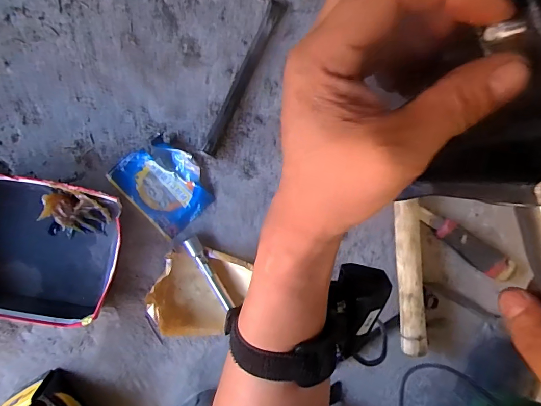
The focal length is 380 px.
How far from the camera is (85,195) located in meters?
0.438

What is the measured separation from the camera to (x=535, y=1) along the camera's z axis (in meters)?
0.149

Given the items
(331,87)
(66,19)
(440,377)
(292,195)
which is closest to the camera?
(331,87)

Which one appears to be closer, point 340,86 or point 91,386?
point 340,86

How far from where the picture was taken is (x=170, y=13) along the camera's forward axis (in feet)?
1.546

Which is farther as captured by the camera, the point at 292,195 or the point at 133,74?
the point at 133,74

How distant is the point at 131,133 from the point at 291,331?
14.02 inches

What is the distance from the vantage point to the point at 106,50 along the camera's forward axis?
0.459 m

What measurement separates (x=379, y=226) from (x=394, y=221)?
23 millimetres

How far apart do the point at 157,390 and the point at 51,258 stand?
23.6cm

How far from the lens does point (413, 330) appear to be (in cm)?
54.6

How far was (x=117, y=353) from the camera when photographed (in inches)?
19.83

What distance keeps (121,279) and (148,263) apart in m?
0.048

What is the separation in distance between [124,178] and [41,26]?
0.211 meters

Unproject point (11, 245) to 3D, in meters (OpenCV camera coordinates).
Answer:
(-0.331, 0.054, 0.453)

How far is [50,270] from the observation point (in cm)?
46.9

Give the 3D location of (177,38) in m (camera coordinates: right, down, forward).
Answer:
(-0.120, -0.212, 0.476)

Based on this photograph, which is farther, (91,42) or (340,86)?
(91,42)

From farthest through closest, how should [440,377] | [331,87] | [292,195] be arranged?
[440,377] > [292,195] > [331,87]

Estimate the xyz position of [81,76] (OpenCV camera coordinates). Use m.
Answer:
(-0.238, -0.159, 0.456)

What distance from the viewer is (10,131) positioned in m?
0.438

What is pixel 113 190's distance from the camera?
474 mm

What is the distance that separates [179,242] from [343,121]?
0.383 m
